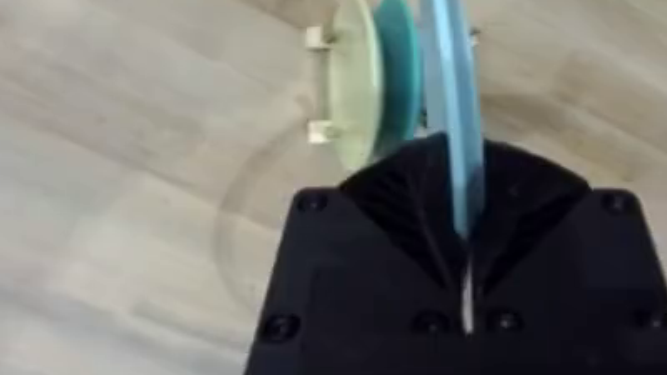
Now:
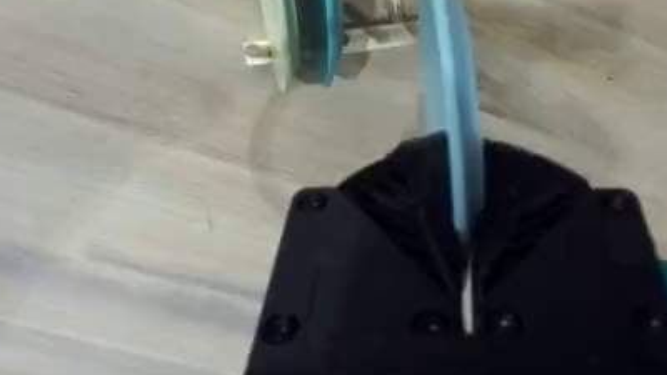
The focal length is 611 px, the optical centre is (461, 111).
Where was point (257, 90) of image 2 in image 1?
[318, 168]
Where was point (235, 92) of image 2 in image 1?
[295, 167]
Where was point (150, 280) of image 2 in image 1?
[190, 340]
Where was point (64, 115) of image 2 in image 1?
[134, 175]
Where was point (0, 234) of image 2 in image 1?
[55, 284]
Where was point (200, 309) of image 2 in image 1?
[233, 371]
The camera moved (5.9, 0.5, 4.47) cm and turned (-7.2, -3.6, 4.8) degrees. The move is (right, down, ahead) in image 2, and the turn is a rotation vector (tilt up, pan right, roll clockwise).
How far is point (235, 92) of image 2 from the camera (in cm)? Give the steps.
Same point in image 1: (295, 167)
Lens distortion: small
Without the rotation = (295, 167) rotated by (7.2, 3.6, -4.8) degrees = (338, 102)
Parallax in x = 338 - 235 = 103 px
Pixels from centre = 338 - 461 = -123 px
Depth = (focal length × move right - pixels from centre × move ahead) / parallax = (611 × 5.9 - (-123) × 4.47) / 103 = (3604.9 - (-549.81)) / 103 = 4154.71 / 103 = 40.3 cm
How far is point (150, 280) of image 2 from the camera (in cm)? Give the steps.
Same point in image 1: (190, 340)
Lens distortion: small
Without the rotation = (190, 340) rotated by (7.2, 3.6, -4.8) degrees = (260, 270)
Parallax in x = 260 - 150 = 110 px
Pixels from centre = 260 - 461 = -201 px
Depth = (focal length × move right - pixels from centre × move ahead) / parallax = (611 × 5.9 - (-201) × 4.47) / 110 = (3604.9 - (-898.47)) / 110 = 4503.37 / 110 = 40.9 cm
